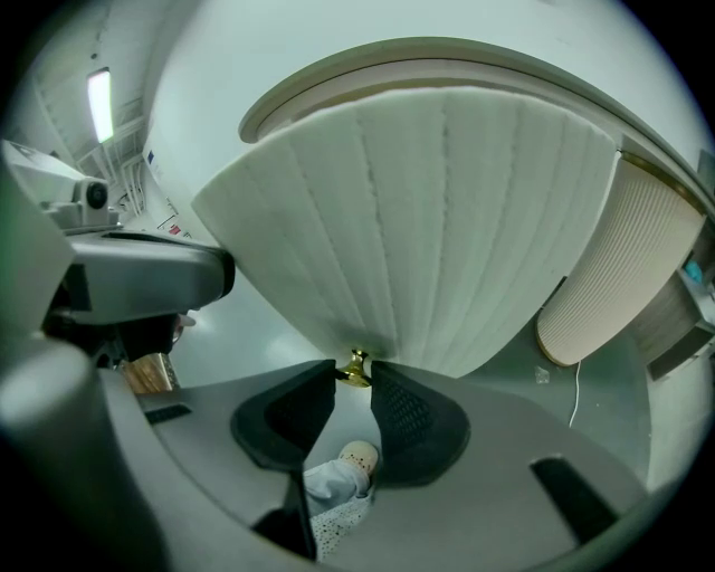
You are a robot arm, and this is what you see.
closer to viewer pixel [317, 412] vs pixel [418, 388] = Pixel [418, 388]
distance from camera to pixel [437, 381] = 74mm
line length pixel [317, 412] to pixel [437, 381] = 76mm
est. distance pixel [408, 385] to pixel [256, 393] = 70mm
pixel [275, 375] to pixel [418, 388] straight line = 71mm
pixel [275, 375] depth estimate = 75mm
pixel [408, 385] observed depth = 73mm
pixel [256, 393] depth estimate = 58mm
